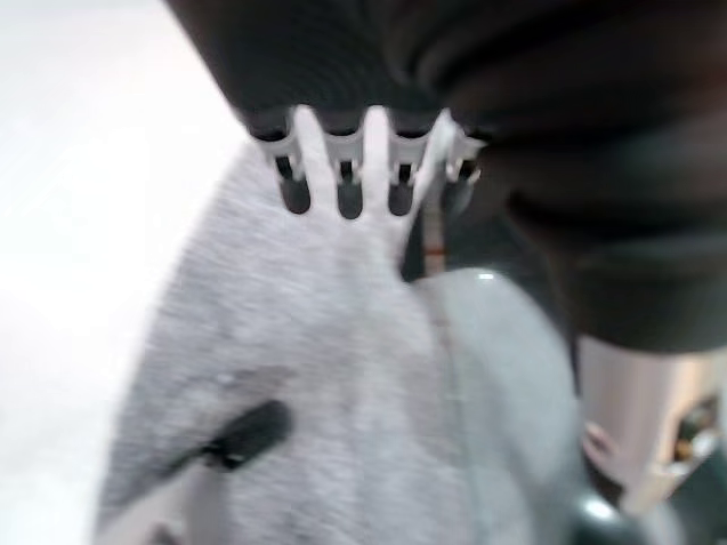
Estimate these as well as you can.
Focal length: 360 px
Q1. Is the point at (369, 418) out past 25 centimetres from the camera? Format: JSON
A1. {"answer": true}

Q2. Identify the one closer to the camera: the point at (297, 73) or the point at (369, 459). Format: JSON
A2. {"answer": "point at (297, 73)"}

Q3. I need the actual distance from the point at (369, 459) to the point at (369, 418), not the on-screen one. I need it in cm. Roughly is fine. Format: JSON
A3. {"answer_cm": 6}

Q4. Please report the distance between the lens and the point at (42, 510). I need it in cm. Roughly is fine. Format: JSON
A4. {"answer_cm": 47}

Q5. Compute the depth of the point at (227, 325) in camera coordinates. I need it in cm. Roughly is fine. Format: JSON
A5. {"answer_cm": 61}

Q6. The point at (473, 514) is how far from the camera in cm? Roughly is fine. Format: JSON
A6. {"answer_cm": 55}

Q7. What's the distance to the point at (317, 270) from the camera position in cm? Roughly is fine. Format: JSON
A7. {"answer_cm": 69}

